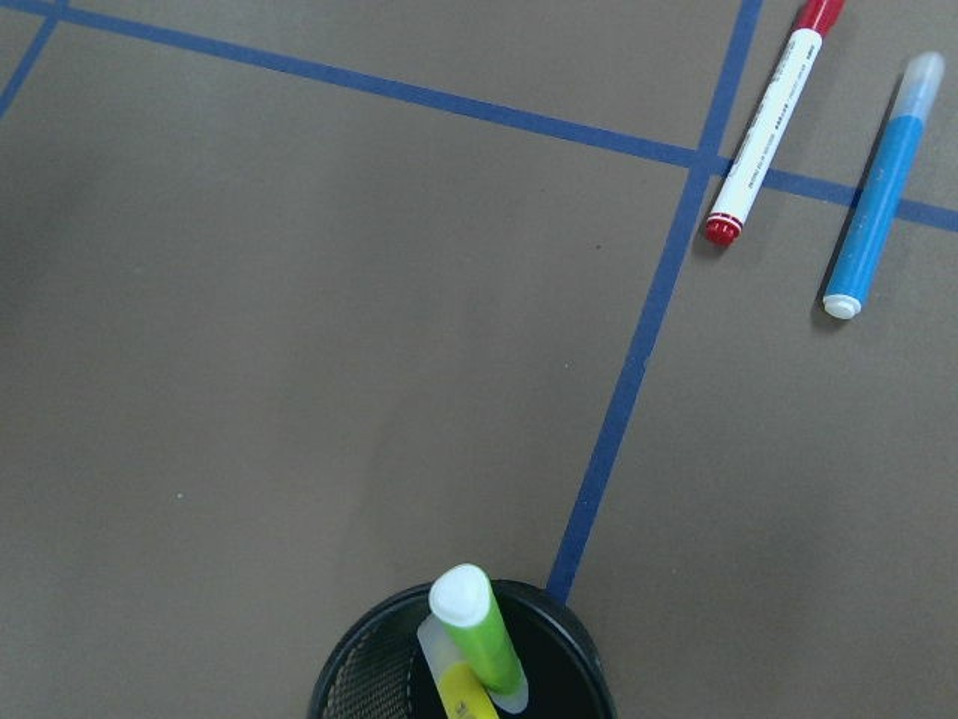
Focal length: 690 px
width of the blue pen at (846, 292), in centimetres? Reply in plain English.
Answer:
The width across the blue pen at (846, 292) works out to 1.5 centimetres.
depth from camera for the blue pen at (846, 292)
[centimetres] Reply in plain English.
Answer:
From where the picture was taken, the blue pen at (846, 292) is about 29.3 centimetres away.
